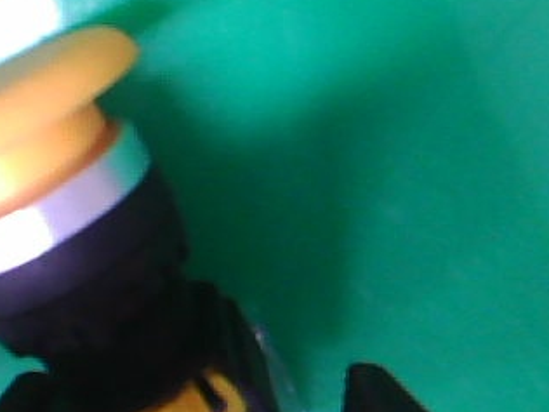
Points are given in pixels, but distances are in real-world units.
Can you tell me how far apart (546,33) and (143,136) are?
0.06 m

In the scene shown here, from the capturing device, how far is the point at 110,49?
0.314ft

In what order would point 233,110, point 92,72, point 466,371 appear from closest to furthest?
point 92,72
point 233,110
point 466,371

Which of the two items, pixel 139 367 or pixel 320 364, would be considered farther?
pixel 320 364

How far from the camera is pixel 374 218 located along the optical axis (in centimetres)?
13.4

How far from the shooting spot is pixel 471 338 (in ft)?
0.47

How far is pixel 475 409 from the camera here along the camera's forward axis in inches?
5.81

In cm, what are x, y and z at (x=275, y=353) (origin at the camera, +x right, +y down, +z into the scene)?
(0.0, 2.3, 13.5)

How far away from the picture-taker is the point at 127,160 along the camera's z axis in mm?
98

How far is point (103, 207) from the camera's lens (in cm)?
9.5

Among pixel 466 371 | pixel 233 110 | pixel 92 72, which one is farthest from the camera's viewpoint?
pixel 466 371

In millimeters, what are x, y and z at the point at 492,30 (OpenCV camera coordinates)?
(31, -25, 128)

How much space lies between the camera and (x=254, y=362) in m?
0.11

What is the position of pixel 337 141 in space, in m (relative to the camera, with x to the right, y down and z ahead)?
(0.009, -0.010, 0.129)

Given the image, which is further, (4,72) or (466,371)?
(466,371)

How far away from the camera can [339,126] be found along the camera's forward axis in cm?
12.8

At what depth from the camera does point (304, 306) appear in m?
0.14

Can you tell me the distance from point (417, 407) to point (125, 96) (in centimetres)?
5.7

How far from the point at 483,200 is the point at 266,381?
0.05 metres

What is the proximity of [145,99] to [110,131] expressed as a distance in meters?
0.02

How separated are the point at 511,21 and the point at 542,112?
1.5 centimetres

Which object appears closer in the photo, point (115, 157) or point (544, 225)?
point (115, 157)
